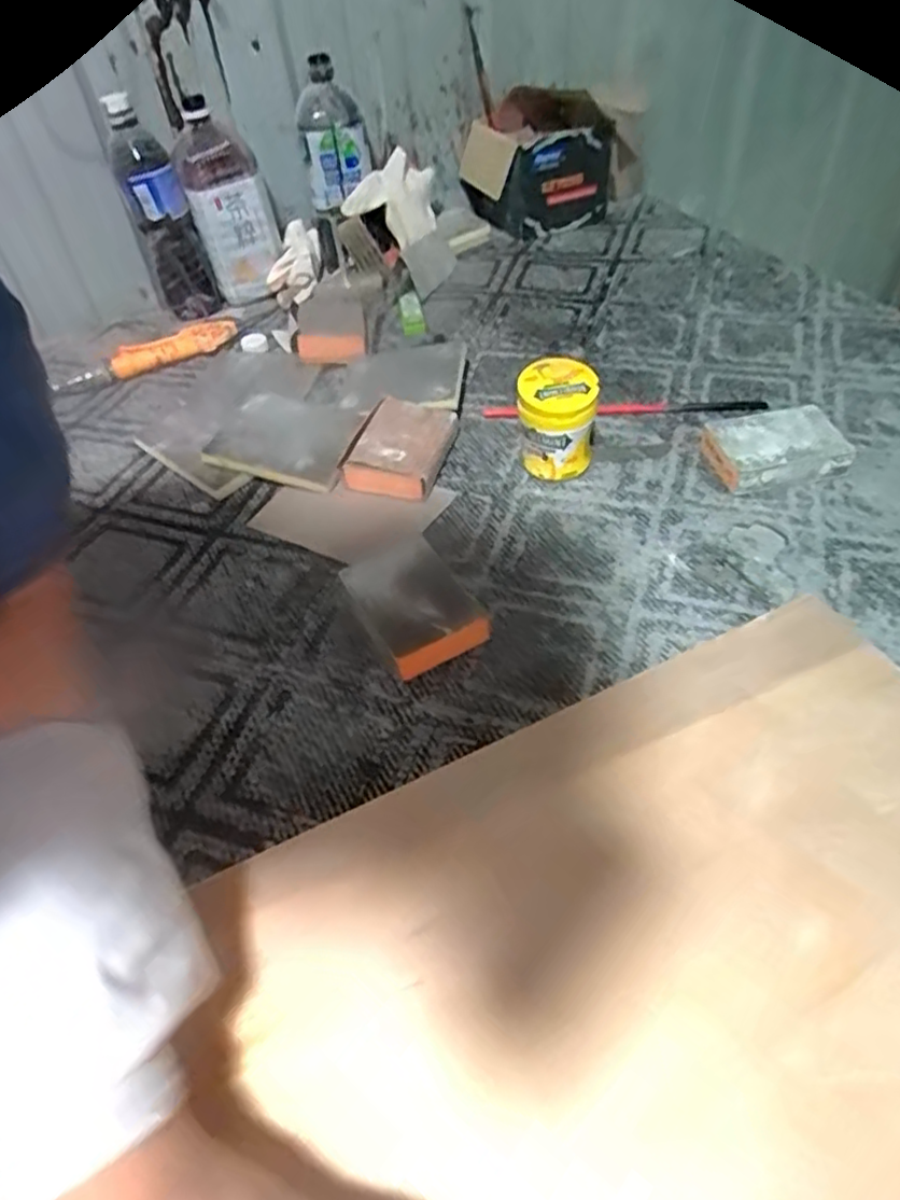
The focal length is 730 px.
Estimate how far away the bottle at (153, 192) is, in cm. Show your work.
Edges: (112, 92), (201, 319)
Physical size ≈ 28.2 cm
Apparent size = √((201 - 112)² + (319 - 92)²) = 244 px
Distance from the camera = focal length × physical size / apparent size = 730 × 28.2 / 244 = 84.4 cm
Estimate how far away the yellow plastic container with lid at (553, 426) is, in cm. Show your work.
Edges: (557, 356), (557, 482)
Physical size ≈ 10.5 cm
Apparent size = 482 - 356 = 126 px
Distance from the camera = focal length × physical size / apparent size = 730 × 10.5 / 126 = 60.8 cm
